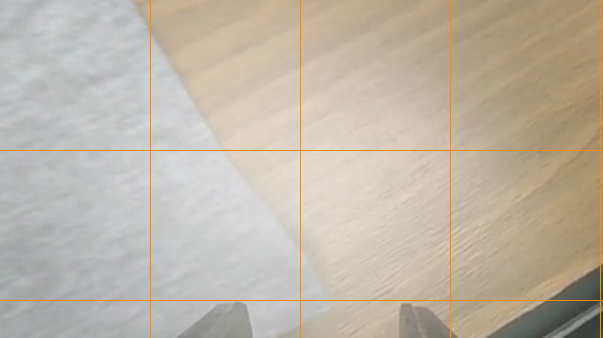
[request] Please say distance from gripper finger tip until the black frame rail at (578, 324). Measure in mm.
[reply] The separation between the fingertips and the black frame rail at (578, 324) measures 107 mm.
